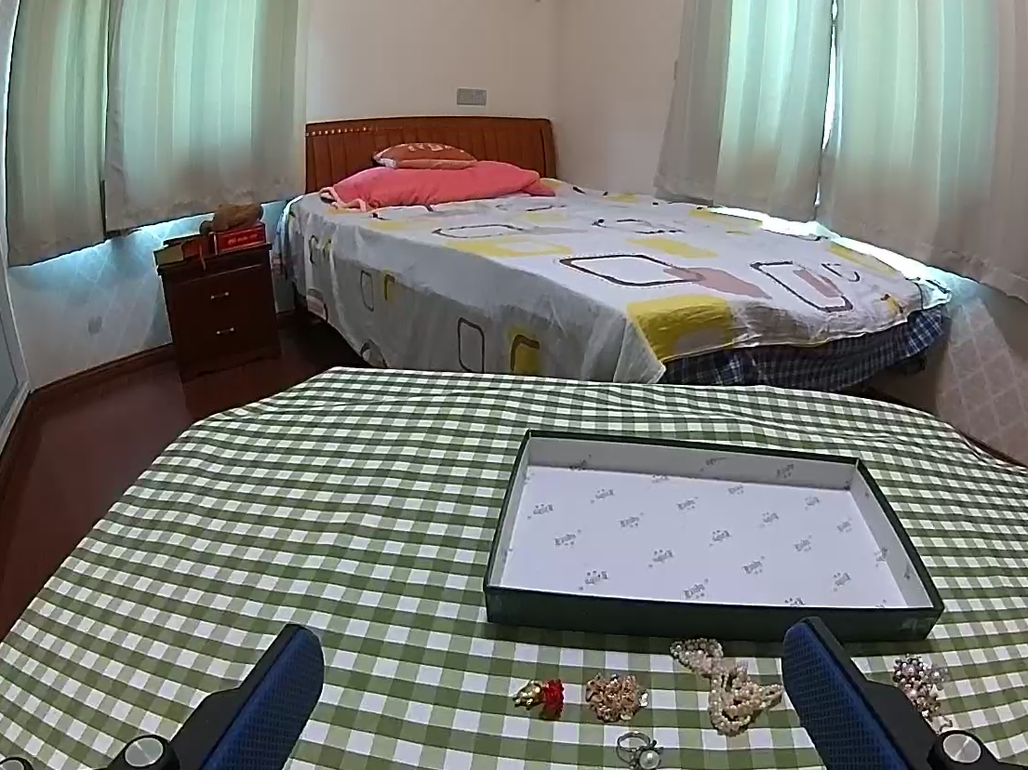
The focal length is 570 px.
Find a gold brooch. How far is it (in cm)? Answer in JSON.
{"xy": [617, 696], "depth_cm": 31.7}
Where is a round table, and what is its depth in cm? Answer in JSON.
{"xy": [361, 500], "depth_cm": 48.2}
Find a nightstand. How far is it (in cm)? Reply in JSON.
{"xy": [221, 310], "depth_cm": 188.4}
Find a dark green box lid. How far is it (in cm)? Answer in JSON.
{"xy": [710, 618], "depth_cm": 35.1}
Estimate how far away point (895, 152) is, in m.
1.42
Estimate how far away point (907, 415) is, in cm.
73.1
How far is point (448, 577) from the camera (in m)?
0.41
